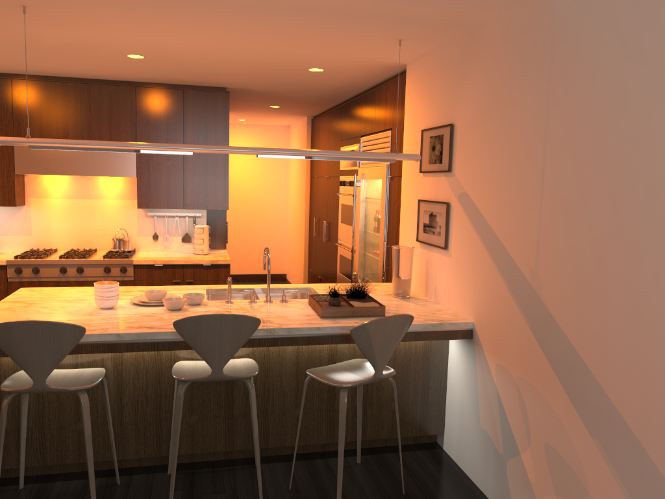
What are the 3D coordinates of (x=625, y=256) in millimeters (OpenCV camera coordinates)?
(1090, 25, 2145)

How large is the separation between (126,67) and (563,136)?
3.71 meters

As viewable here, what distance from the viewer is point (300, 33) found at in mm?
3543

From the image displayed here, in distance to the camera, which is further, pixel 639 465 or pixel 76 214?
pixel 76 214

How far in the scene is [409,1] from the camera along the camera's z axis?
2862 millimetres

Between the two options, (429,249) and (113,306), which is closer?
(113,306)

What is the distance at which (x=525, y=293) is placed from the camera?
2791mm

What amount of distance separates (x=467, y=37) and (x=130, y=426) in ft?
9.72

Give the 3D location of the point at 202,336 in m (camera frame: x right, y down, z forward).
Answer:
(-0.63, 0.42, 2.80)

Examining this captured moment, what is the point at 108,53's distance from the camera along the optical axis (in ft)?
14.1

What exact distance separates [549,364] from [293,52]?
2.73 meters

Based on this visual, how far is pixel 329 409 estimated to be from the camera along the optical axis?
350 cm

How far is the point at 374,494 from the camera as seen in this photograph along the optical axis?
315 centimetres

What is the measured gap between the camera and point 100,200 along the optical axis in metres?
5.85

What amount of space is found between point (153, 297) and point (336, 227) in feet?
11.2

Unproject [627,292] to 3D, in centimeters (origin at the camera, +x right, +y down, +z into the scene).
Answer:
(109, 16, 213)

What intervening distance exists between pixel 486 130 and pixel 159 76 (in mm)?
3321

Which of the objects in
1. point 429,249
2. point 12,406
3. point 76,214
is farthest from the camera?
point 76,214

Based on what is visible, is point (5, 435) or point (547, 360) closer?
point (547, 360)

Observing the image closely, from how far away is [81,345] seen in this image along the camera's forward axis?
112 inches

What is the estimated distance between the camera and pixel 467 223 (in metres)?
3.38

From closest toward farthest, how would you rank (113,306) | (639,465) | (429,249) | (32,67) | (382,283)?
(639,465), (113,306), (429,249), (382,283), (32,67)

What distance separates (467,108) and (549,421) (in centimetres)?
180
